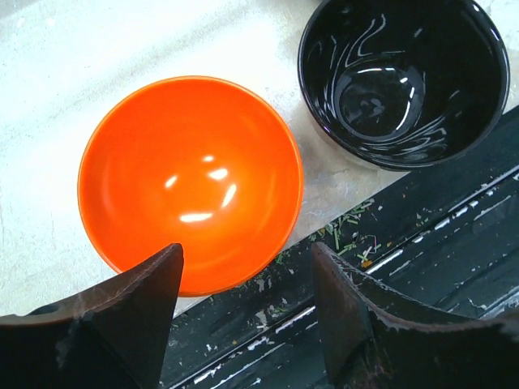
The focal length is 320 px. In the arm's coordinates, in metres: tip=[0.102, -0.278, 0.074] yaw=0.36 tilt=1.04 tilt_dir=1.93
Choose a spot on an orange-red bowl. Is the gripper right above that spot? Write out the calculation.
Orange-red bowl: at (191, 164)
Where the gripper would land: (247, 251)
Offset right in the image: about -0.034 m
Offset up in the image: about 0.052 m
Image right, in the arm's axes = (cos(yaw), sin(yaw)) = (cos(0.36), sin(0.36)) = (0.936, 0.352)
Image up, in the arm's axes = (-sin(yaw), cos(yaw)) = (-0.352, 0.936)
Move = offset right * image right + offset up * image up = -0.034 * (0.936, 0.352) + 0.052 * (-0.352, 0.936) = (-0.050, 0.037) m
Target = tip + move = (0.102, -0.278) + (-0.050, 0.037) = (0.052, -0.241) m
Length of the move = sqrt((-0.050)^2 + 0.037^2) = 0.062 m
Lined up (within 0.02 m)? 0.062 >= 0.02, so no
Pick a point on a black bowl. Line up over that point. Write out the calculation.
Black bowl: at (404, 79)
Where the gripper would land: (247, 251)
Offset right in the image: about 0.103 m
Offset up in the image: about 0.114 m
Image right, in the arm's axes = (cos(yaw), sin(yaw)) = (cos(0.36), sin(0.36)) = (0.936, 0.352)
Image up, in the arm's axes = (-sin(yaw), cos(yaw)) = (-0.352, 0.936)
Move = offset right * image right + offset up * image up = 0.103 * (0.936, 0.352) + 0.114 * (-0.352, 0.936) = (0.056, 0.143) m
Target = tip + move = (0.102, -0.278) + (0.056, 0.143) = (0.158, -0.135) m
Length of the move = sqrt(0.056^2 + 0.143^2) = 0.154 m
Lined up before moving (within 0.02 m)? 0.154 >= 0.02, so no
